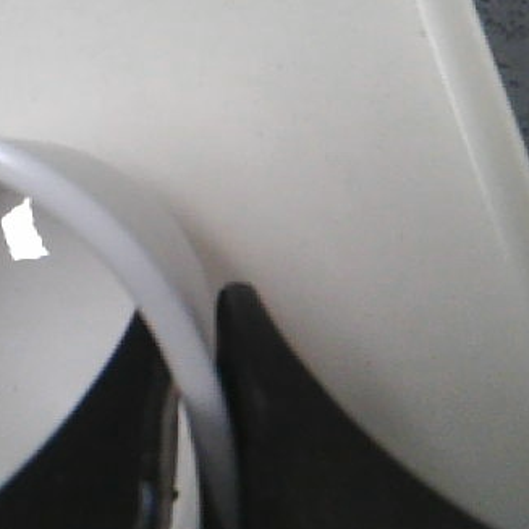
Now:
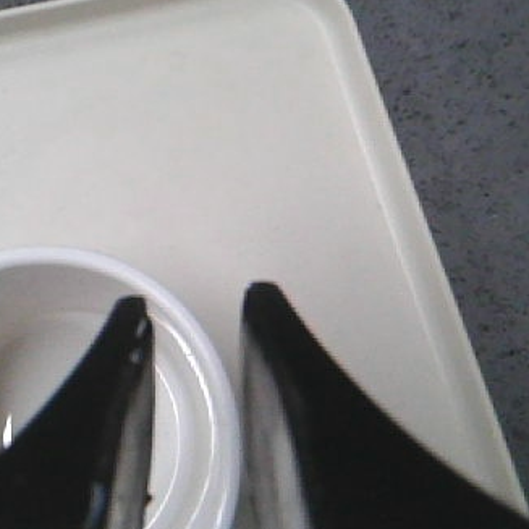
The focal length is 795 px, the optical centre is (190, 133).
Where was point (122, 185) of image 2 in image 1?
[67, 11]
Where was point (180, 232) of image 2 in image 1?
[146, 72]
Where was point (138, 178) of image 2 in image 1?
[89, 2]
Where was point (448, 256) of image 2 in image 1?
[519, 99]
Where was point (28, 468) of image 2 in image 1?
on the gripper
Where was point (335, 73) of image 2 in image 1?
out of view
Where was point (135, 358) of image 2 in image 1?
on the gripper
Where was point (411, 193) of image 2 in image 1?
[469, 10]
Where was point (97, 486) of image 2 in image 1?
on the gripper
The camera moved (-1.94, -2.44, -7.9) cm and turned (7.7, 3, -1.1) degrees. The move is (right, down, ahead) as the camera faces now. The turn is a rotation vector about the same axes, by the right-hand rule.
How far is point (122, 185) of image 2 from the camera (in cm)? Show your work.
Match in image 1: (67, 11)
Lens distortion: small
Corrected for the turn = (67, 11) rotated by (-7.7, -3, 1.1) degrees = (27, 115)
Parallax in x = 27 − 122 = -95 px
Pixels from centre = 27 − 190 = -163 px
Depth = (focal length × move right − pixels from centre × move ahead) ÷ parallax = (795 × (-1.94) − (-163) × (-7.9)) ÷ (-95) = (-1542.3 − 1287.7) ÷ (-95) = -2830 ÷ (-95) = 29.8 cm
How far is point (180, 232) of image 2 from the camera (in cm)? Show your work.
Match in image 1: (146, 72)
Lens distortion: small
Corrected for the turn = (146, 72) rotated by (-7.7, -3, 1.1) degrees = (104, 178)
Parallax in x = 104 − 180 = -76 px
Pixels from centre = 104 − 190 = -86 px
Depth = (focal length × move right − pixels from centre × move ahead) ÷ parallax = (795 × (-1.94) − (-86) × (-7.9)) ÷ (-76) = (-1542.3 − 679.4) ÷ (-76) = -2221.7 ÷ (-76) = 29.2 cm
